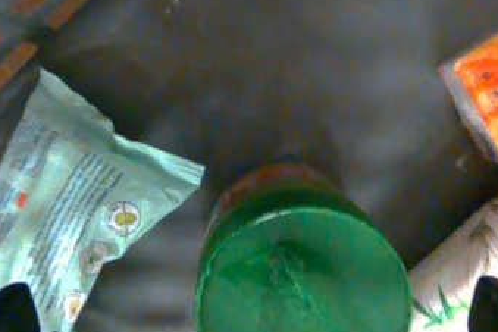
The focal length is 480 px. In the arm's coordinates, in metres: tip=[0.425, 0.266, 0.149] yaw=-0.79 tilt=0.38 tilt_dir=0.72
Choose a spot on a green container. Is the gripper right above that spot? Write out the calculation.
Green container: at (303, 284)
Going straight down, the gripper lands at: (251, 239)
Gap right in the picture ≈ 0.016 m
Gap up in the picture ≈ -0.014 m
Picture right, in the arm's axes = (cos(yaw), sin(yaw)) = (cos(-0.79), sin(-0.79)) = (0.704, -0.710)
Picture up, in the arm's axes = (-sin(yaw), cos(yaw)) = (0.710, 0.704)
Move = gap right · picture right + gap up · picture up = 0.016 · (0.704, -0.710) + (-0.014) · (0.710, 0.704) = (0.001, -0.021) m
New position = tip + move = (0.425, 0.266) + (0.001, -0.021) = (0.426, 0.245) m
Length of the move = √(0.001² + (-0.021)²) = 0.021 m
Lined up (within 0.02 m)? 0.021 ≥ 0.02, so no
